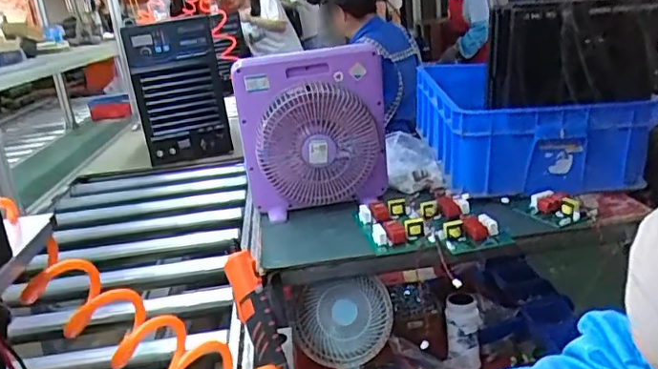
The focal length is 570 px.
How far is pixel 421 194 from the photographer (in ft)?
4.082

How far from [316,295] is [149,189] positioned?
0.756 meters

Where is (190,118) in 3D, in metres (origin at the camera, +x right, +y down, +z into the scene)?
(-0.438, -0.208, 1.786)

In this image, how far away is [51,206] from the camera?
4.974ft

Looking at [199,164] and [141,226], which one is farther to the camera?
[199,164]

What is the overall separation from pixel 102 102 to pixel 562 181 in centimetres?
209.1

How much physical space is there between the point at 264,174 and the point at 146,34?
632 millimetres

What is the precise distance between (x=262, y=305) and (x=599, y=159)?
0.777 metres

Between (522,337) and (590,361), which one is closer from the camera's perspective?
(590,361)

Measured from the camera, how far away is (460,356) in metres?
1.290

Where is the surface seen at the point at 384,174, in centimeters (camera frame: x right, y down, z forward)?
(12.3, -2.1, 126.5)

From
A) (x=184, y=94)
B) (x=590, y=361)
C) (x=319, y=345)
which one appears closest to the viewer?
(x=590, y=361)

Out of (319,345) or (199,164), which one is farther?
(199,164)

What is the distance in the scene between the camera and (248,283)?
0.825m

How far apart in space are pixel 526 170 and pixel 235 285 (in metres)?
0.677

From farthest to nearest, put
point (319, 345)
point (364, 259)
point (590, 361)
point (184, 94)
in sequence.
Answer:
point (184, 94) → point (319, 345) → point (364, 259) → point (590, 361)

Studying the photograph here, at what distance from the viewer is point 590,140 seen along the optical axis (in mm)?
1163

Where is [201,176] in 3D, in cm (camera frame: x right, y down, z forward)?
(-38.2, -2.3, 169.7)

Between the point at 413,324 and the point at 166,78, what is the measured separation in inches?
39.66

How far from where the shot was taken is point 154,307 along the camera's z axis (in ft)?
3.326

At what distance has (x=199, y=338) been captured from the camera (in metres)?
0.894

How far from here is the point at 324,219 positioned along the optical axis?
3.905 ft

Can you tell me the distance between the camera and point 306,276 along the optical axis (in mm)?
1062
